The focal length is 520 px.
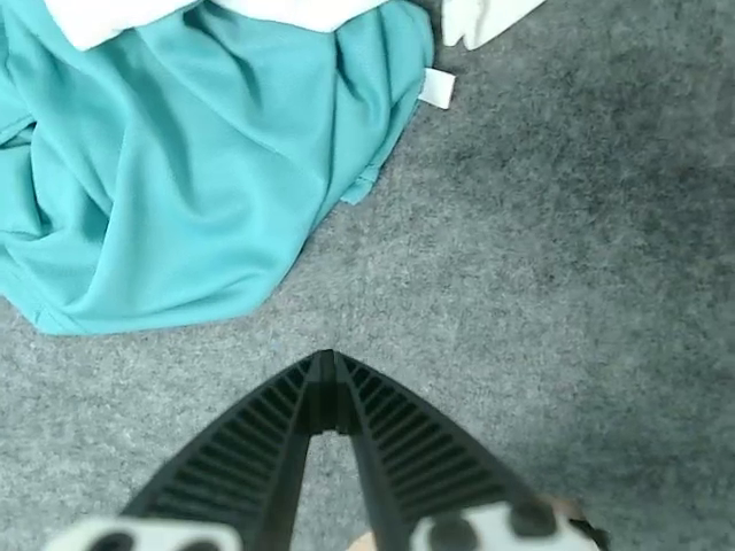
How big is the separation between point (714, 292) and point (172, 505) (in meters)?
0.22

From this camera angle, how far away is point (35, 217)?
0.22 metres

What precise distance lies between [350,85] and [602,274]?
0.13 m

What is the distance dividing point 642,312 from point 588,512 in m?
0.10

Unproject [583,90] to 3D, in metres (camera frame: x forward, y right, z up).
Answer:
(0.200, 0.084, 0.072)

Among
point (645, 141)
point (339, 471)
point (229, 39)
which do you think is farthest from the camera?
point (339, 471)

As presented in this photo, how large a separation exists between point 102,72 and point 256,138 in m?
0.07

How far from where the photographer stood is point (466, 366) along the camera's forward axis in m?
0.23

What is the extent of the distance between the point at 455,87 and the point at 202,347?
0.15 m

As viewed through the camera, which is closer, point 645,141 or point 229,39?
point 229,39

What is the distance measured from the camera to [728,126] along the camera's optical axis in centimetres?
20.0

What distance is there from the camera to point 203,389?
0.24 meters

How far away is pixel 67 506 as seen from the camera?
0.845 ft

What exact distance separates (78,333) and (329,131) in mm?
147

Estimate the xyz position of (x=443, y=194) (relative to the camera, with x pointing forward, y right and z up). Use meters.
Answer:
(0.212, 0.032, 0.034)

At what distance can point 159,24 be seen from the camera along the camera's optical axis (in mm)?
178

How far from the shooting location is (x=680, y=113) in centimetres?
20.0

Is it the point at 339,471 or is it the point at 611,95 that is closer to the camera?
the point at 611,95

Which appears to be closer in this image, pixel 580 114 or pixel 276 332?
pixel 580 114

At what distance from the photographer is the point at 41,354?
9.54 inches

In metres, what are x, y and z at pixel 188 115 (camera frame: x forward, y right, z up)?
(0.198, -0.067, 0.062)

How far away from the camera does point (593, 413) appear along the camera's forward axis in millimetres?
231

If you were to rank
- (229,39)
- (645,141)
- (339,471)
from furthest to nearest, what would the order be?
1. (339,471)
2. (645,141)
3. (229,39)
